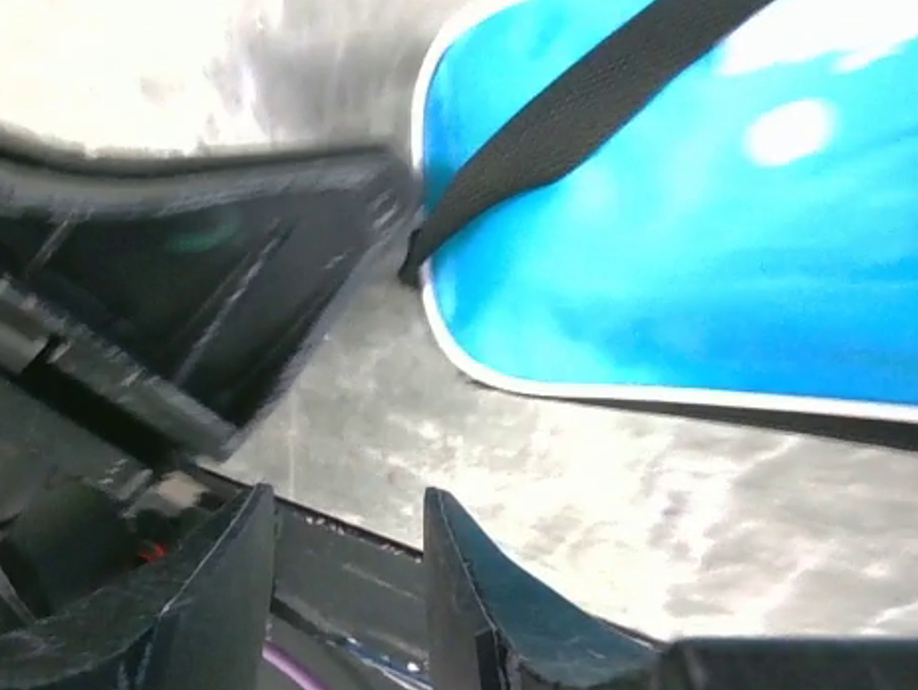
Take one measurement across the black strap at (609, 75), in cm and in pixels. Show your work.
Physical size ~ 1.8 cm
Edge pixels: (590, 51), (638, 112)
Size in pixels = sqrt((638 - 590)**2 + (112 - 51)**2) = 78 px
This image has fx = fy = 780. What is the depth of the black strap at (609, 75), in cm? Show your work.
Distance from the camera = focal length * physical size / size in pixels = 780 * 1.8 / 78 = 18.0 cm
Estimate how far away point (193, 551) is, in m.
0.108
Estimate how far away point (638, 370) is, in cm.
18.7
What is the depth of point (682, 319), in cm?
17.6
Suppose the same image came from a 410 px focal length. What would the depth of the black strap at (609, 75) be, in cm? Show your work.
Distance from the camera = focal length * physical size / size in pixels = 410 * 1.8 / 78 = 9.5 cm
